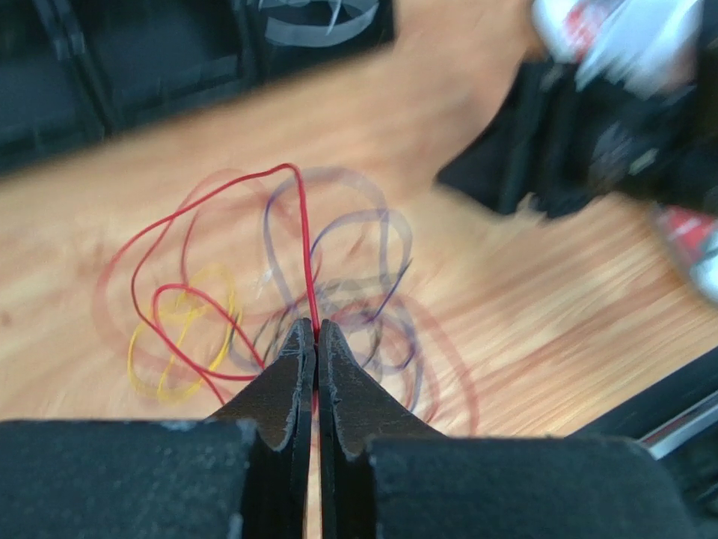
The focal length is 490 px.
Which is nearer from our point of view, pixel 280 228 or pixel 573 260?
pixel 280 228

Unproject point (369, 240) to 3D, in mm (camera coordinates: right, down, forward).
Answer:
(7, -23, 396)

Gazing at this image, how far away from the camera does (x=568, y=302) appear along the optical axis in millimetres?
420

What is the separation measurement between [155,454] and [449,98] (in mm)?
454

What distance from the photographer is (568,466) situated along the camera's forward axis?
3.2cm

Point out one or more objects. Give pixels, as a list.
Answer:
- red cable (306, 247)

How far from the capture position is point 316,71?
421 millimetres

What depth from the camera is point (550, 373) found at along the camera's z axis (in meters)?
0.402

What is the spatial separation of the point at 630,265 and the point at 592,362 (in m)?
0.096

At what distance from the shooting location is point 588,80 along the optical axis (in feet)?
0.931

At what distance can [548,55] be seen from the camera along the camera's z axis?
0.478m

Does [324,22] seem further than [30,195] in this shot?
Yes

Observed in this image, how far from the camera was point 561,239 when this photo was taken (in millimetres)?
433

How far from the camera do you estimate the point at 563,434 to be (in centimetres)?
39.2

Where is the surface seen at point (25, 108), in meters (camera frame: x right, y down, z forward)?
(-0.257, -0.124, 0.352)

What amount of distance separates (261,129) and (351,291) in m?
0.154

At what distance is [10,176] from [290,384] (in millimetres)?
368

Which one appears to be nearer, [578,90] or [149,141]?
[578,90]
